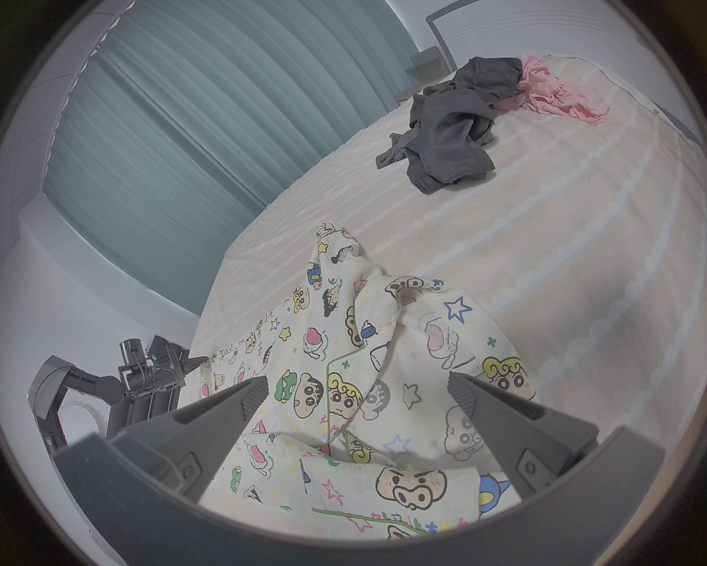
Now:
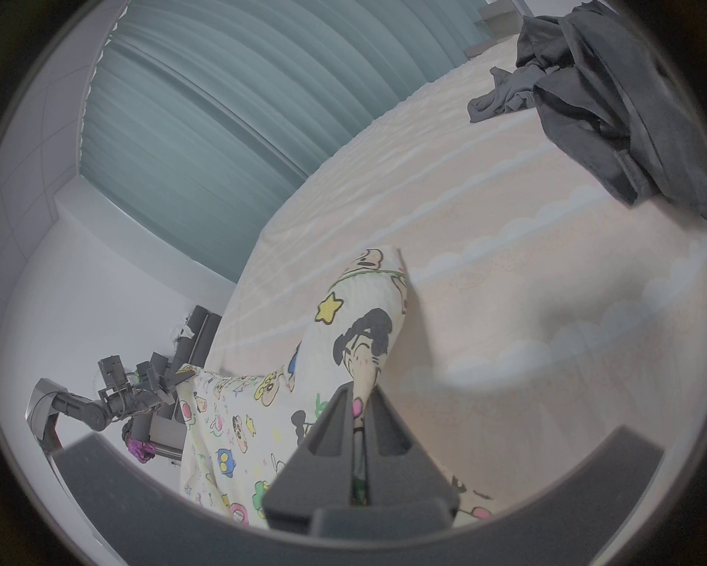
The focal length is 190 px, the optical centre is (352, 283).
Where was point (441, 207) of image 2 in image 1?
[356, 214]
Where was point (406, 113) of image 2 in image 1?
[344, 157]
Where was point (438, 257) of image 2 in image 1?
[354, 232]
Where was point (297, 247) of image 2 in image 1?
[273, 250]
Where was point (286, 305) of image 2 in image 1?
[274, 280]
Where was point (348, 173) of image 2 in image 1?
[305, 201]
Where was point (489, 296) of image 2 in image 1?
[371, 237]
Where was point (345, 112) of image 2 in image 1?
[297, 150]
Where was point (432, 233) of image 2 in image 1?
[352, 224]
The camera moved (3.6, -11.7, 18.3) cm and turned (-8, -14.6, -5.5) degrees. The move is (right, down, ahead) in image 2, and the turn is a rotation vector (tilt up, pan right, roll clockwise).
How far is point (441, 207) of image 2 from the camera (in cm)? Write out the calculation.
Match in image 1: (356, 214)
Lens distortion: too large to triangulate
Estimated depth ≈ 15.9 cm
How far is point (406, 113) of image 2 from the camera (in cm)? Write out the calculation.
Match in image 1: (344, 157)
Lens distortion: too large to triangulate
Estimated depth ≈ 42.8 cm
